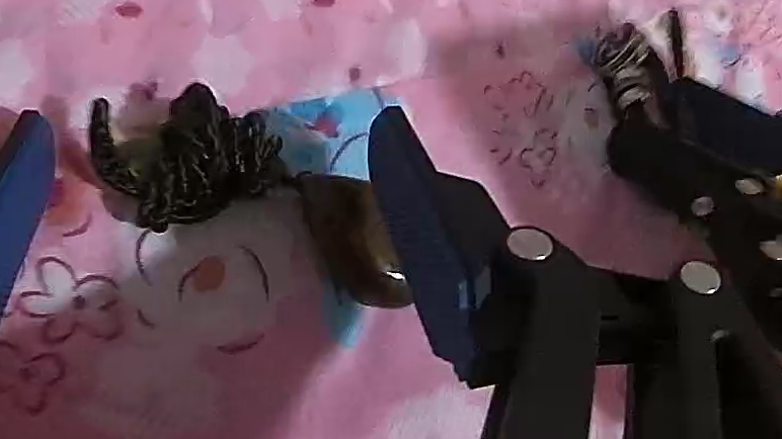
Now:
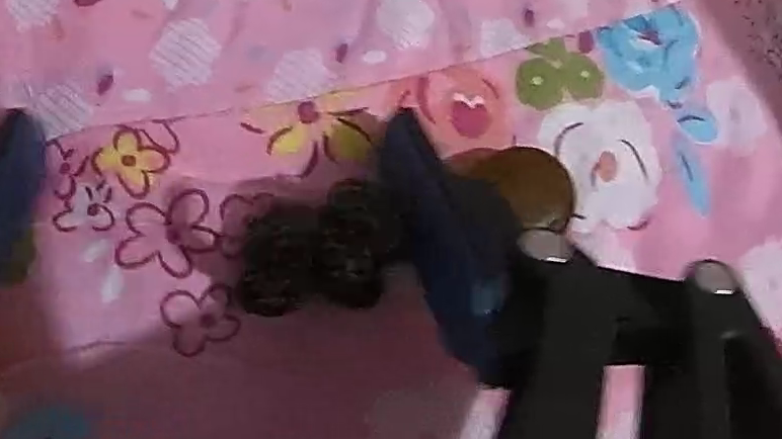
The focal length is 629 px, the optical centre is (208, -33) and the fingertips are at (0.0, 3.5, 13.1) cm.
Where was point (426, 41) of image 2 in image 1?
[15, 100]
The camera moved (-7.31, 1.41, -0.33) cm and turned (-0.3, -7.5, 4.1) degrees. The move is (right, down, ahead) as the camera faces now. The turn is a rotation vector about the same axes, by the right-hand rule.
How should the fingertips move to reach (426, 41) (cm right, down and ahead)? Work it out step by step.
Same point in image 1: (15, 100)
Lens distortion: small
With the camera's turn undone = (15, 100) rotated by (0.3, 7.5, -4.1) degrees = (112, 103)
Disparity in x = 112 - 426 = -314 px
Pixels from centre = 112 - 208 = -96 px
Depth = (focal length · move right - pixels from centre · move ahead) / disparity = (629 · (-7.31) - (-96) · (-0.33)) / (-314) = (-4597.99 - 31.68) / (-314) = -4629.67 / (-314) = 14.7 cm
Right of the camera ≈ 5.4 cm
Down from the camera ≈ 1.8 cm
From the fingertips = (right, down, depth) - fingertips = (5.4, 1.8, 14.7) - (0.0, 3.5, 13.1) = (5.4, -1.7, 1.6) cm
Would the fingertips close on that exact spot? no
